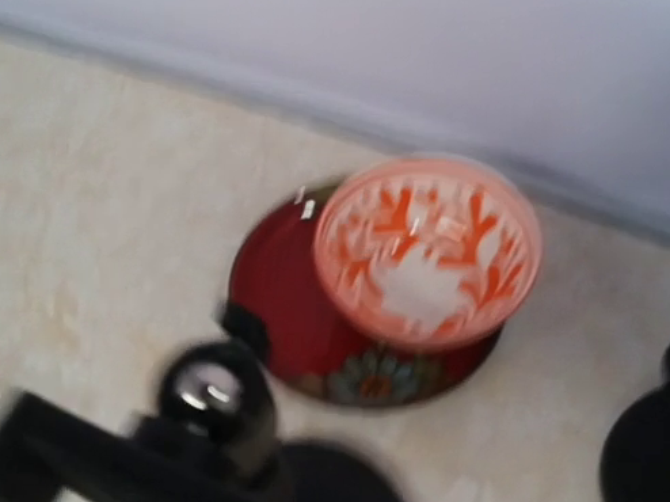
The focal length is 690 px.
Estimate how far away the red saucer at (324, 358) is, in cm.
40.2
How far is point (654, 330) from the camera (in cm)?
38.7
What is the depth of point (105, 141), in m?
0.50
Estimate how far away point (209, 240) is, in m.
0.44
